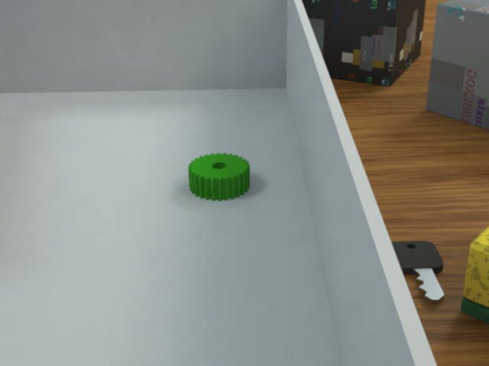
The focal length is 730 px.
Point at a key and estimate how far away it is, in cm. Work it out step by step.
Location: (422, 267)
Opposite edges: (411, 274), (443, 262)
Apparent size = √((443 − 411)² + (274 − 262)²) = 34 px
Real size ≈ 1.5 cm
Distance from the camera = focal length × real size ÷ apparent size = 730 × 1.5 ÷ 34 = 32.2 cm
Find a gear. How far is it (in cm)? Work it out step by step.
Location: (219, 177)
Opposite edges: (189, 177), (249, 177)
Apparent size = 249 − 189 = 60 px
Real size ≈ 2.9 cm
Distance from the camera = focal length × real size ÷ apparent size = 730 × 2.9 ÷ 60 = 35.3 cm
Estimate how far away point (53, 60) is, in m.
0.482
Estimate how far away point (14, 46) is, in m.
0.478
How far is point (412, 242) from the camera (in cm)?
31.4
